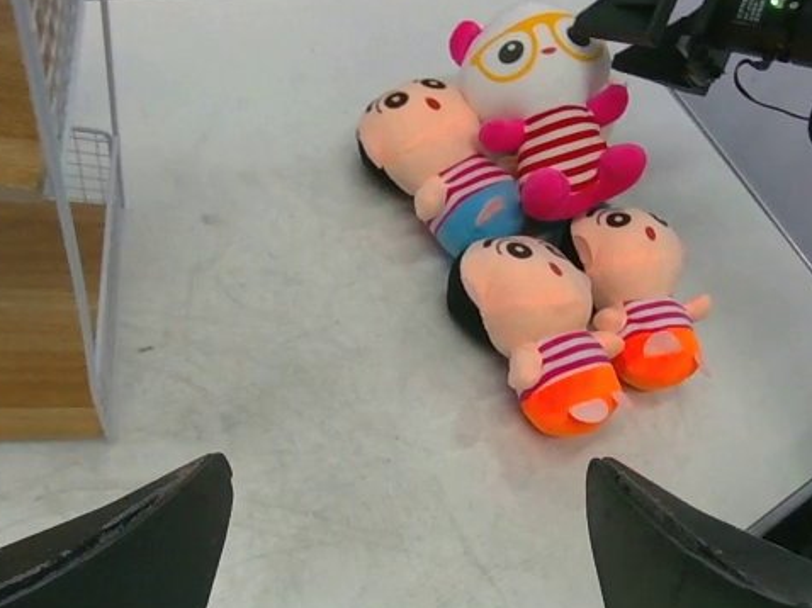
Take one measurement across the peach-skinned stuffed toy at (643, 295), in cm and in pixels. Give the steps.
Actual span ≈ 16.3 cm
Endpoints: (603, 208), (683, 379)
Span in pixels = √((683 - 603)² + (379 - 208)²) = 189 px
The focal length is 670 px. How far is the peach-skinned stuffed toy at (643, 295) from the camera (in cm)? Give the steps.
Depth = focal length · actual span / span in pixels = 670 · 16.3 / 189 = 57.8 cm
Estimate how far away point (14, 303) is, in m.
0.450
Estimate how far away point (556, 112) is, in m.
0.544
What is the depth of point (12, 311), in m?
0.448
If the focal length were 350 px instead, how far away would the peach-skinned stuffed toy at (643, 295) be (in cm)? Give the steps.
Depth = focal length · actual span / span in pixels = 350 · 16.3 / 189 = 30.2 cm
